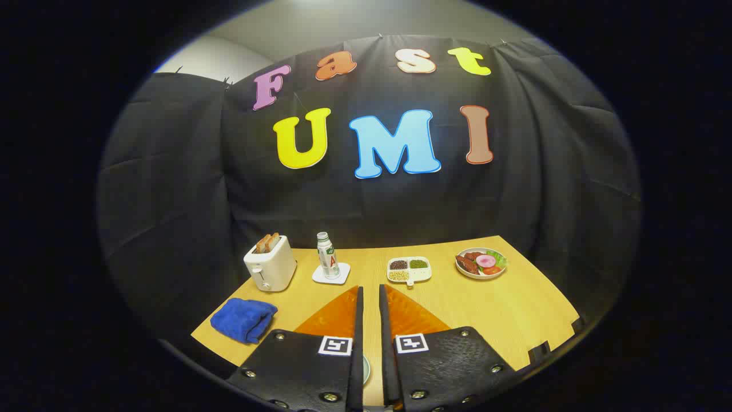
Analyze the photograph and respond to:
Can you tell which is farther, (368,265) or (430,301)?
(368,265)

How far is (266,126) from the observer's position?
0.54 m

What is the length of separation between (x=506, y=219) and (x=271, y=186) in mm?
866

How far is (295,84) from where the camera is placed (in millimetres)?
479

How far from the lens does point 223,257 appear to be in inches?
22.99

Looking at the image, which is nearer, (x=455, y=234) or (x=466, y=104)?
(x=466, y=104)

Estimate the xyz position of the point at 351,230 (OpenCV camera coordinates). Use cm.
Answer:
(-6.4, 6.7, 62.9)

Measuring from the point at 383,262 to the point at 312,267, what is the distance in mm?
218

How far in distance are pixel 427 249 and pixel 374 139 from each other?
1.430 feet

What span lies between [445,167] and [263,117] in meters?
0.68

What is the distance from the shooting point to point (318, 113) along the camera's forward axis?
0.51m

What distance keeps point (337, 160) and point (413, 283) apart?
458 millimetres

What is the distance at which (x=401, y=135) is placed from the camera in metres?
0.51

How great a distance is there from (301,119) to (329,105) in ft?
0.36

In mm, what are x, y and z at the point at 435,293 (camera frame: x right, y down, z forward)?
(148, 208, 374)

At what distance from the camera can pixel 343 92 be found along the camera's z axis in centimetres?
48.1

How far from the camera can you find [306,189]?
1.965 feet

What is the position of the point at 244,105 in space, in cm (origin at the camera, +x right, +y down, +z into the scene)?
(-51.6, -51.1, 50.8)

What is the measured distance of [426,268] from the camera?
1.541ft

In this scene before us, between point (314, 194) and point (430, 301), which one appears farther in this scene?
point (314, 194)

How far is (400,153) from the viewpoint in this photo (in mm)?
531
